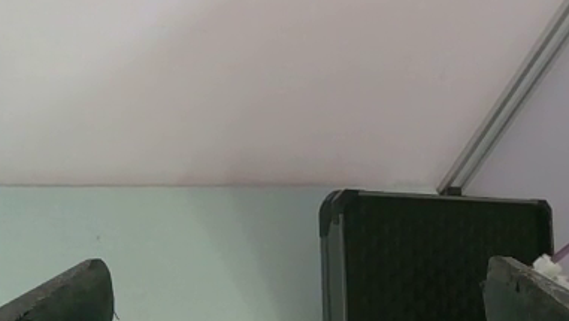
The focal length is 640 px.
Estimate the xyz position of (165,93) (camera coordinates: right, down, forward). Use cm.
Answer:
(-13.8, -7.7, 75.4)

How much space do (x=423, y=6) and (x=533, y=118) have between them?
1.014 ft

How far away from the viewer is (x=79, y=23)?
654 mm

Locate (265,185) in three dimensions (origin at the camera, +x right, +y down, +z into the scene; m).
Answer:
(-0.027, 0.038, 0.931)

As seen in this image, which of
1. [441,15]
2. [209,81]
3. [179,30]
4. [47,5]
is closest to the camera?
[47,5]

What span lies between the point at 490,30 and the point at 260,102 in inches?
13.70

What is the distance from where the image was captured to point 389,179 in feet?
3.457

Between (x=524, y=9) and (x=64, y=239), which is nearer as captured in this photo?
(x=64, y=239)

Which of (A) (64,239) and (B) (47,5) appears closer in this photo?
(B) (47,5)

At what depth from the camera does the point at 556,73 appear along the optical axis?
970 mm

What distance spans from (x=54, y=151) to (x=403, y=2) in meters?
0.457

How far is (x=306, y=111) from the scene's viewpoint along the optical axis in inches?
34.17

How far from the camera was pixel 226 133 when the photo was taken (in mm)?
837

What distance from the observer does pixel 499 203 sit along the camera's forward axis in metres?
0.767

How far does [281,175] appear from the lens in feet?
3.073

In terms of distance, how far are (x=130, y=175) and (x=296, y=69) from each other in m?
0.248

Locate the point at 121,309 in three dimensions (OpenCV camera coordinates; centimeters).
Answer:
(-17.0, 15.7, 67.0)

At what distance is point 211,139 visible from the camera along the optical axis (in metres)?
0.834

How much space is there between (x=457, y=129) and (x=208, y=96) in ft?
1.473

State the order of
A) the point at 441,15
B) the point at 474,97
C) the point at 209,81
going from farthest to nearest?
the point at 474,97 > the point at 441,15 > the point at 209,81

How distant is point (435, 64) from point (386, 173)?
0.210 metres

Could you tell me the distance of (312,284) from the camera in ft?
2.646
